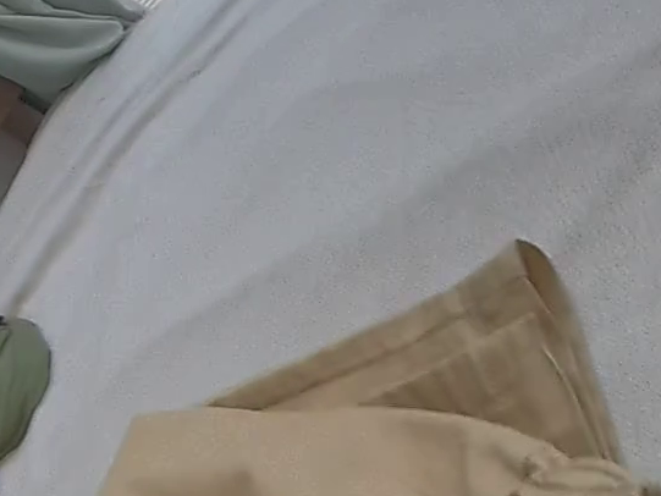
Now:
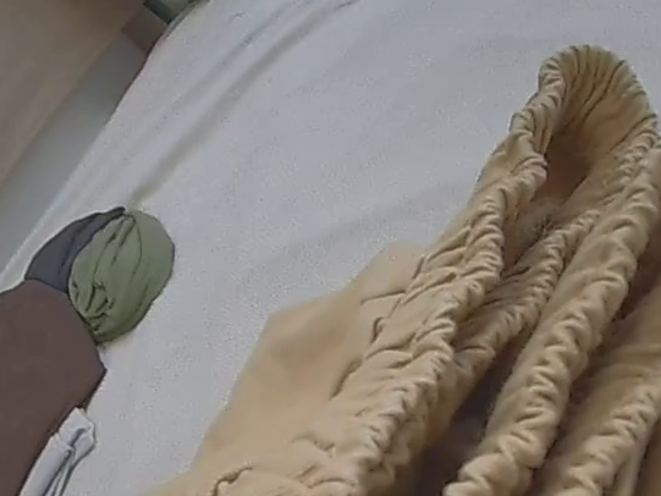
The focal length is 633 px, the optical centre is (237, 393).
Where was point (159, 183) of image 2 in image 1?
[36, 285]
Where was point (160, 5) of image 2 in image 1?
[34, 97]
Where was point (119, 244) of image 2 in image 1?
out of view
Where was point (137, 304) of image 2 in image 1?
[18, 419]
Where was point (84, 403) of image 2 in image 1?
out of view
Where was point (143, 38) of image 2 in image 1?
[22, 132]
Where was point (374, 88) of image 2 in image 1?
[222, 158]
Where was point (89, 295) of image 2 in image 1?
out of view
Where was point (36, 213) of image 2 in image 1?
out of view
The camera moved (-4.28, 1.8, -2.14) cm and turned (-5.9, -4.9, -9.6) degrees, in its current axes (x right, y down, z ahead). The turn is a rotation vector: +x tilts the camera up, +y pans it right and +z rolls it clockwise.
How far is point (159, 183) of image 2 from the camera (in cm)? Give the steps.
Match in image 1: (36, 285)
Lens distortion: too large to triangulate
Estimated depth ≈ 66.0 cm
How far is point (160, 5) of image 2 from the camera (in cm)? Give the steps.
Match in image 1: (34, 97)
Lens distortion: too large to triangulate
Estimated depth ≈ 127.7 cm
